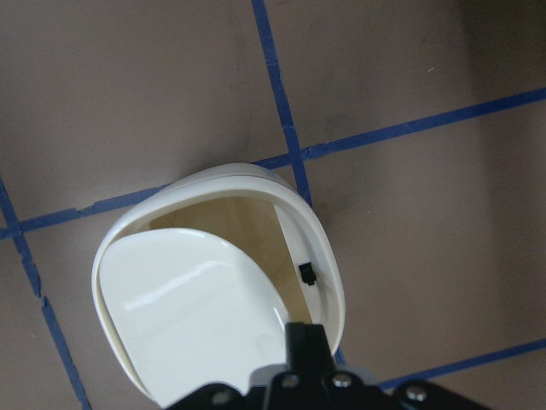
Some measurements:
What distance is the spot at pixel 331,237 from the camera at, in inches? 13.7
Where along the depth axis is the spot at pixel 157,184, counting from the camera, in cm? 32.8
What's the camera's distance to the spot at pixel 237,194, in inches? 8.0
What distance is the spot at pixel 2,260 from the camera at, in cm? 33.3
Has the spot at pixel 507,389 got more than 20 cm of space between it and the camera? Yep.
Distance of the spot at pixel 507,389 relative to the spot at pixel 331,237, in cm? 24.8
